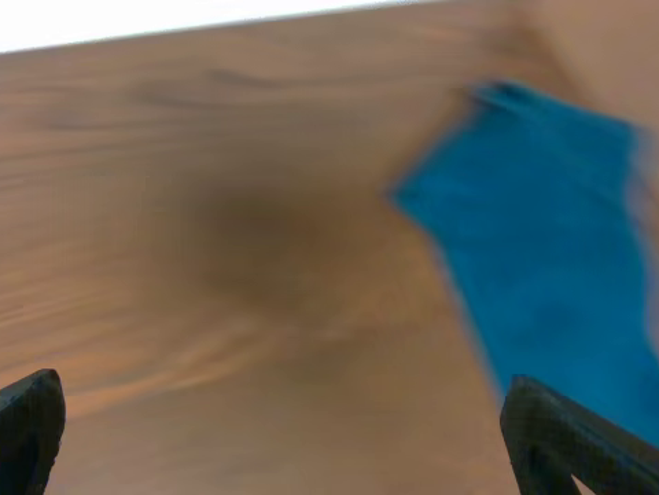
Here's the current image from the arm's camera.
What's the distance between the gripper's fingertips and the blue shirt at <562, 261>? Answer: 386 millimetres
